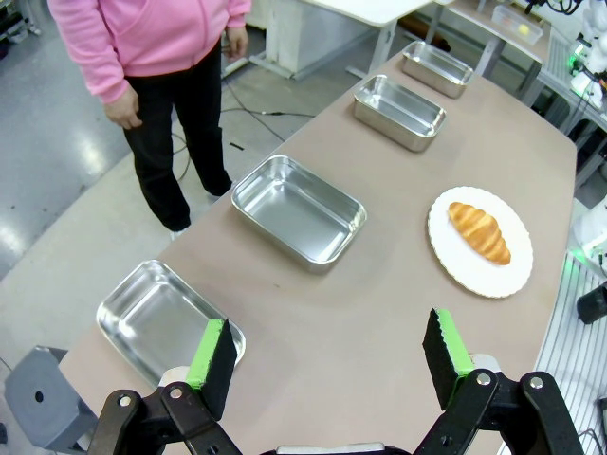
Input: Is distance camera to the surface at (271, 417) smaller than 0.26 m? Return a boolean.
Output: false
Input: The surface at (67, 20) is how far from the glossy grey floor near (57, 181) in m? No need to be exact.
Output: About 1.5 m, straight-line.
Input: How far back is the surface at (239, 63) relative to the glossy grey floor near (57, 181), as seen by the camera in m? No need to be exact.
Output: Looks like 0.6 m.
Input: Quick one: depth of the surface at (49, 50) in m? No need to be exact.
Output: It's about 2.3 m away.
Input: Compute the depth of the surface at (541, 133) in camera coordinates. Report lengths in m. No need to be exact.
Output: 0.8 m, roughly.
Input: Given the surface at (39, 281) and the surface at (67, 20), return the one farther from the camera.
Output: The surface at (39, 281) is further.
